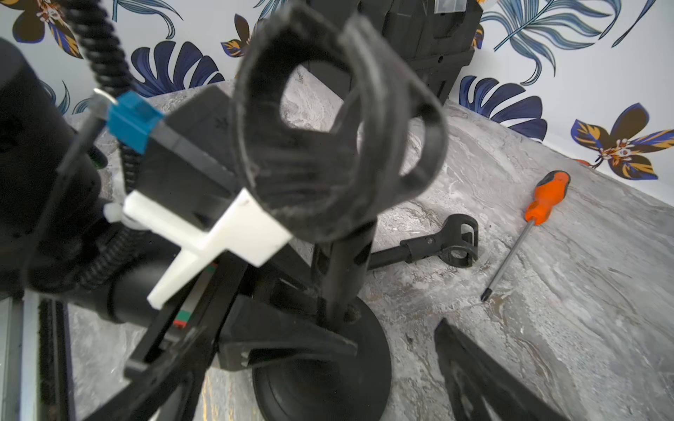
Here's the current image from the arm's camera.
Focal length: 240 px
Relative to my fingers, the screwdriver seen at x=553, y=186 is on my right.
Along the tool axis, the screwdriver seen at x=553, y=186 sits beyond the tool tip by 245 millimeters.
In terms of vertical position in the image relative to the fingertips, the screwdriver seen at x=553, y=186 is further up.
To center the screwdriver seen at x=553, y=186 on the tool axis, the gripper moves 313 millimeters right and 35 millimeters down.
